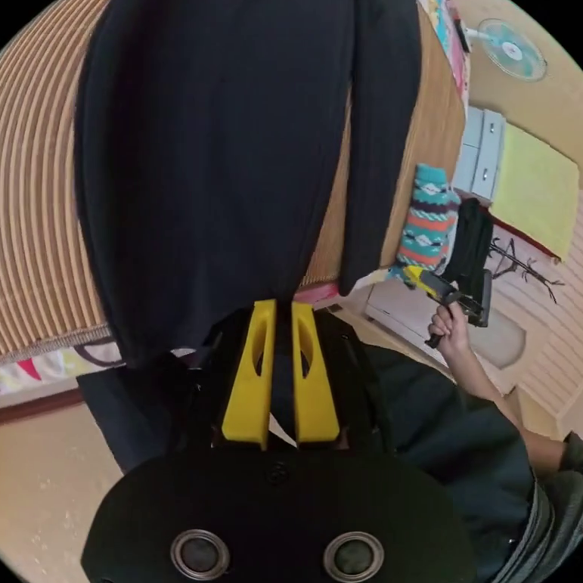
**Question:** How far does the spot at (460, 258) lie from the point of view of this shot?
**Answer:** 68.3 cm

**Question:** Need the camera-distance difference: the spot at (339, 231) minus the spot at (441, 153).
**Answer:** -20.3 cm

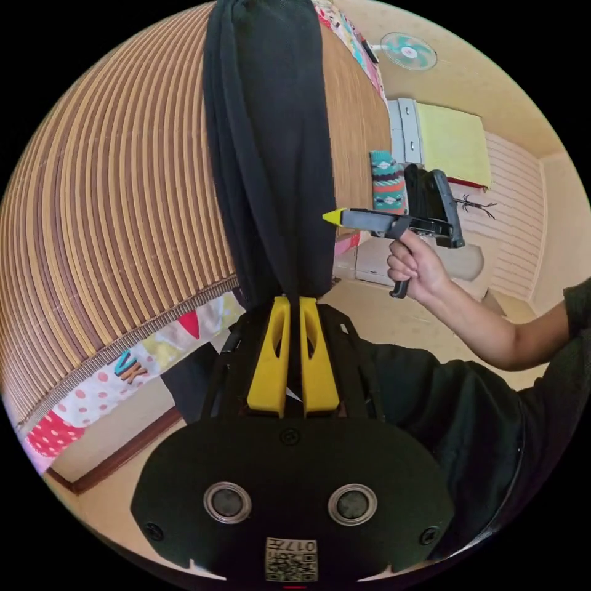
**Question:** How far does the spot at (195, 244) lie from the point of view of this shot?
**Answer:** 13.7 cm

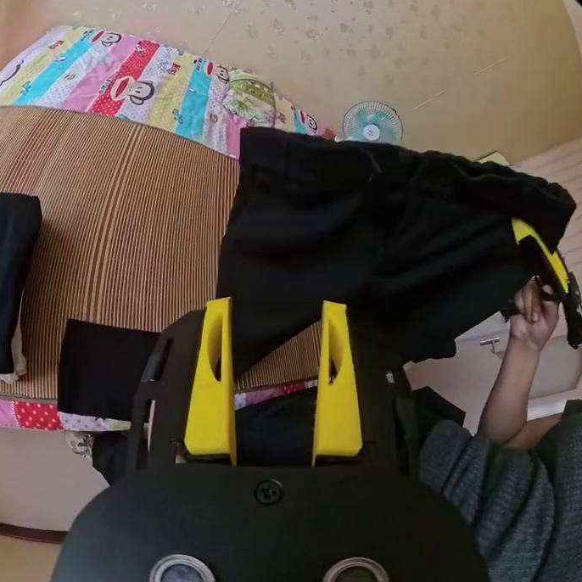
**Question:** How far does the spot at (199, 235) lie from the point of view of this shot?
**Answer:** 56.6 cm

